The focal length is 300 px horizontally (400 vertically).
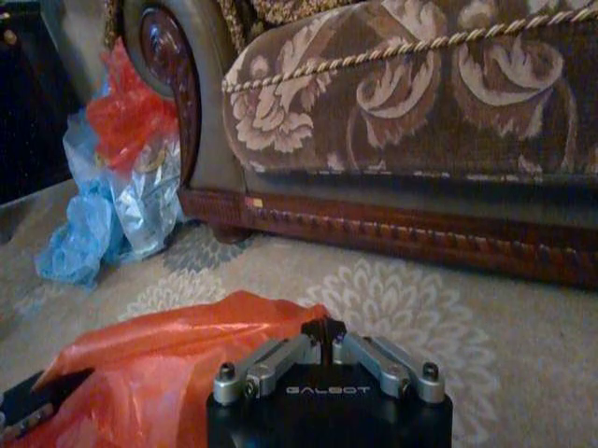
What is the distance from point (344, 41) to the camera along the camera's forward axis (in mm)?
537

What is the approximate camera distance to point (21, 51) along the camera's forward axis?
161.0 cm

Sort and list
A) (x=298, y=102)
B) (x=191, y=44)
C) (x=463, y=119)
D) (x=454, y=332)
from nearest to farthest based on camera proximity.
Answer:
(x=463, y=119) < (x=298, y=102) < (x=454, y=332) < (x=191, y=44)

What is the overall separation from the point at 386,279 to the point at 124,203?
2.714ft

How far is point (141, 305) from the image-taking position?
0.885 m

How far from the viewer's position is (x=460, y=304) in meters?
0.693

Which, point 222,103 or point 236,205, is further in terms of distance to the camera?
point 236,205

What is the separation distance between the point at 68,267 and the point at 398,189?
1.012 m

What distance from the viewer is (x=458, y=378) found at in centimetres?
58.5

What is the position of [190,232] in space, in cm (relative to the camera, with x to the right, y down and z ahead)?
(-40.5, 1.0, 110.4)

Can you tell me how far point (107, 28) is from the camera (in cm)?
74.7

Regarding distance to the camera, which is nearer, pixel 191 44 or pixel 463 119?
pixel 463 119

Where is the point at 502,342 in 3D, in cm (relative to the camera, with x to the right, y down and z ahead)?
(40.8, 17.2, 61.5)

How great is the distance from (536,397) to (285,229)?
59.6 centimetres

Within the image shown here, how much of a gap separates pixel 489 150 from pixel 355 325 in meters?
0.391

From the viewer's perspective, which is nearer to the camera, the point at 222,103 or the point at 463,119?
the point at 463,119

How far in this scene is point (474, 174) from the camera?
49.3 centimetres

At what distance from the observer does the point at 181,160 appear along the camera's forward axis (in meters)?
0.896

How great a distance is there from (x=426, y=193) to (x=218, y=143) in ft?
1.728

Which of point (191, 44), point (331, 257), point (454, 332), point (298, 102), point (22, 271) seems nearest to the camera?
point (298, 102)

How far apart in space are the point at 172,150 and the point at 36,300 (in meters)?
0.576

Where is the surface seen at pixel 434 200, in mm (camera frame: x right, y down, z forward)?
(281, -46, 641)

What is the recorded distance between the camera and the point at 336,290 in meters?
0.791
